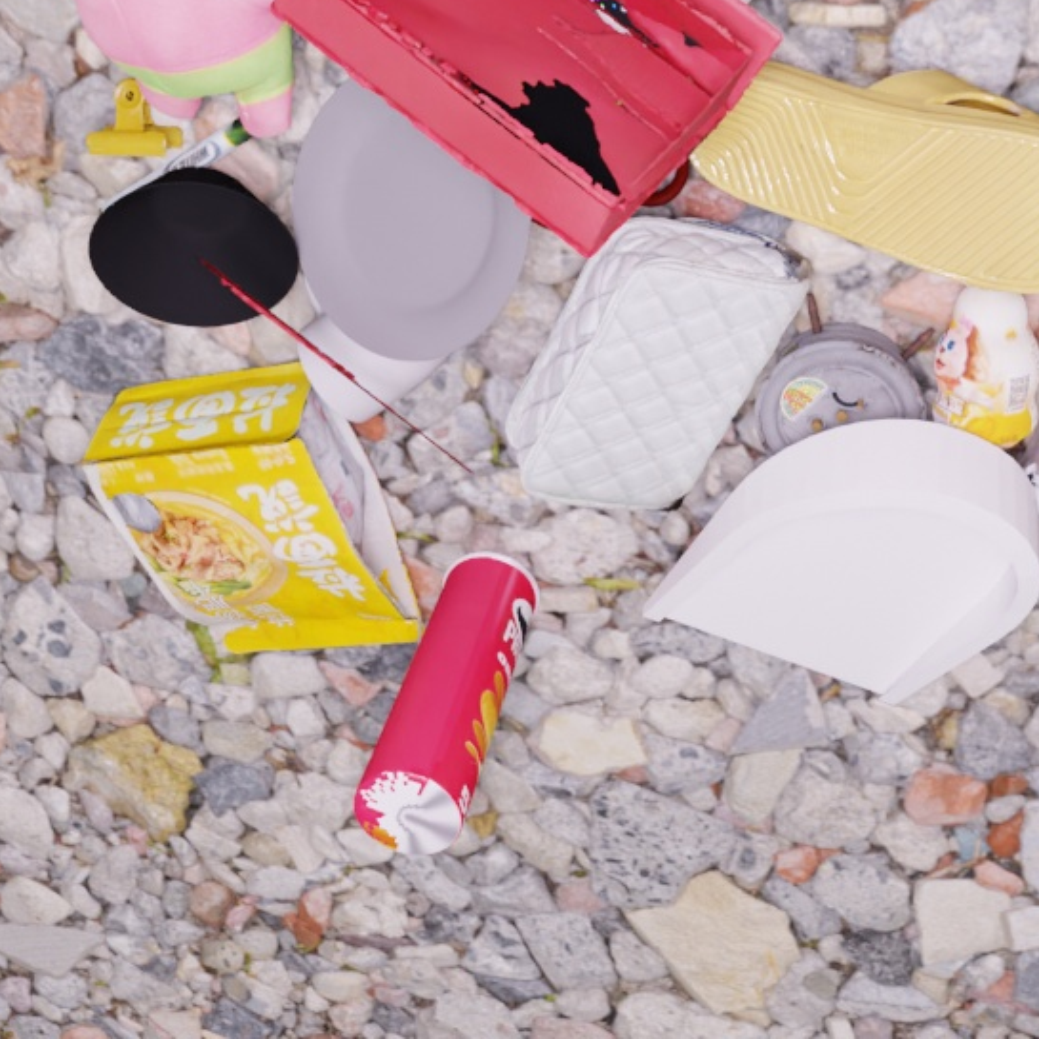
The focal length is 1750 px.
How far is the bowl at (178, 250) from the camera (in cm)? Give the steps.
Opposite edges: (87, 247), (298, 248)
Physical size across the view: about 13.0 cm
Size in pixels = sqrt((298 - 87)^2 + (248 - 247)^2) = 211 px
Depth = focal length * physical size / size in pixels = 1750 * 13.0 / 211 = 107.8 cm
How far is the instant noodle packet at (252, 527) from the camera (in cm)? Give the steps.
Opposite edges: (100, 507), (387, 507)
Physical size across the view: about 19.5 cm
Size in pixels = 387 - 100 = 287 px
Depth = focal length * physical size / size in pixels = 1750 * 19.5 / 287 = 118.9 cm
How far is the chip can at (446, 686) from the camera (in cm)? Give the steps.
Opposite edges: (509, 558), (394, 847)
Physical size across the view: about 20.1 cm
Size in pixels = sqrt((509 - 394)^2 + (847 - 558)^2) = 311 px
Depth = focal length * physical size / size in pixels = 1750 * 20.1 / 311 = 113.1 cm
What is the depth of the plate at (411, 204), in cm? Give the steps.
Opposite edges: (302, 142), (507, 299)
Physical size across the view: about 15.3 cm
Size in pixels = sqrt((507 - 302)^2 + (299 - 142)^2) = 258 px
Depth = focal length * physical size / size in pixels = 1750 * 15.3 / 258 = 103.8 cm
